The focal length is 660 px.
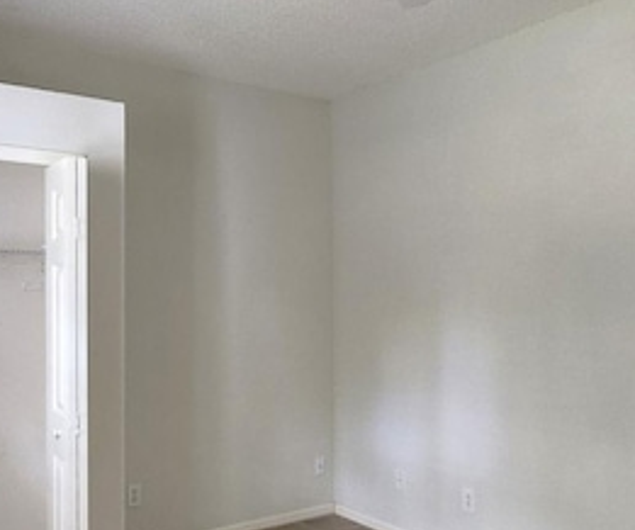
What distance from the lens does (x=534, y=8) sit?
315cm

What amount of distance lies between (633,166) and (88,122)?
2.33m

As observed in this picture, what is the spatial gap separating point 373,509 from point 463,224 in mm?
1847

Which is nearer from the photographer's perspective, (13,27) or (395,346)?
(13,27)

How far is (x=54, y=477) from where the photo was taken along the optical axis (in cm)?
271

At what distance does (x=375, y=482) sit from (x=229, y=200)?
6.41 ft

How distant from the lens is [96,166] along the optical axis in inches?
111

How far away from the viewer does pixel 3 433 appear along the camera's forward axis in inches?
122

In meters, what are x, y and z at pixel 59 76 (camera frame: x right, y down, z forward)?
(-1.34, -0.96, 3.38)

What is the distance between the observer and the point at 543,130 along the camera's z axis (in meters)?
3.30

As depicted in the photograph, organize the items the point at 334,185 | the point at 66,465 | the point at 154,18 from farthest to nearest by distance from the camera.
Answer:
the point at 334,185, the point at 154,18, the point at 66,465

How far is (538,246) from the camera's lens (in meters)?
3.30

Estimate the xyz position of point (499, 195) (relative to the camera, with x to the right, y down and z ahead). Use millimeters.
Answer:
(911, -341, 3474)

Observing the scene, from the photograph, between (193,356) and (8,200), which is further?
(193,356)

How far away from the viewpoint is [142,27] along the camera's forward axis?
10.5 feet

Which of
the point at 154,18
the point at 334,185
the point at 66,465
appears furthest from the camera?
the point at 334,185

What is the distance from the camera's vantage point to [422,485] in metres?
3.78

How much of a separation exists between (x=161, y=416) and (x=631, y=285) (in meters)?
2.45

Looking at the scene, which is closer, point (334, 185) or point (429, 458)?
point (429, 458)

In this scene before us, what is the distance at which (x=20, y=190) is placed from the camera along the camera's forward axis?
10.4 ft

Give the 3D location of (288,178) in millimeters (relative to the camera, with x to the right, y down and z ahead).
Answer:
(-205, -536, 4252)

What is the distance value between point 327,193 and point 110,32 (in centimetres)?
173

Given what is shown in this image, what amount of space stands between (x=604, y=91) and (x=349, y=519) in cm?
286
